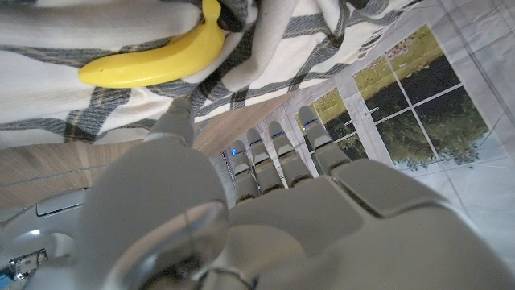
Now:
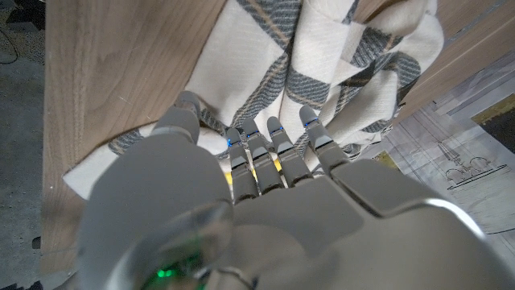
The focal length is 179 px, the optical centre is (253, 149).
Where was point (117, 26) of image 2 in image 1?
out of view
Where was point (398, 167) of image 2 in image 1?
[444, 51]
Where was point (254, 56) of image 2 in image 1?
out of view
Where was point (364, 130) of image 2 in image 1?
out of view
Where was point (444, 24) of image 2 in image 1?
out of view
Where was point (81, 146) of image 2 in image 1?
out of view
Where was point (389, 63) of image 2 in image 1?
out of view
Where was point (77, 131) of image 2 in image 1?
out of view
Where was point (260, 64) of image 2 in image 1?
out of view
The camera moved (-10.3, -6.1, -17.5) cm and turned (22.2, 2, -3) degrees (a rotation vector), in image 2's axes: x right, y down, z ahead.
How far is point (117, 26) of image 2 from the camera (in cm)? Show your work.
In image 1: out of view, so can't triangulate
Depth ≈ 14.3 cm
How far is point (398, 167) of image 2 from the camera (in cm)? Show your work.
In image 1: (444, 51)
Lens distortion: small, but non-square pixels can throw off triangulation
Depth ≈ 55.3 cm
